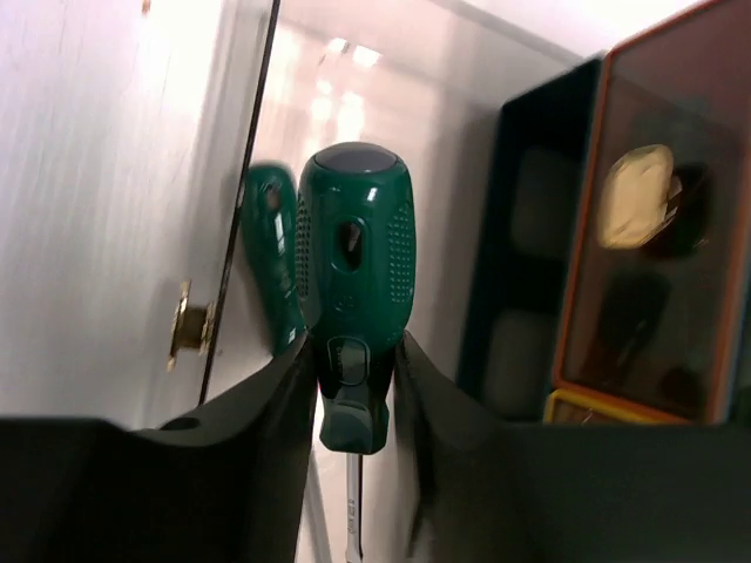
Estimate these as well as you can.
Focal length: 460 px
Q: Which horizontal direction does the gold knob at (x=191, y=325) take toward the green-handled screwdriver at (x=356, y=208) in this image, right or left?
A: right
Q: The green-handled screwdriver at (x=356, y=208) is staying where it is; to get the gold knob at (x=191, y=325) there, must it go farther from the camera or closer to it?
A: closer
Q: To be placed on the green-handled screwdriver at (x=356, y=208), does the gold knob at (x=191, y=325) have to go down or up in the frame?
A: up
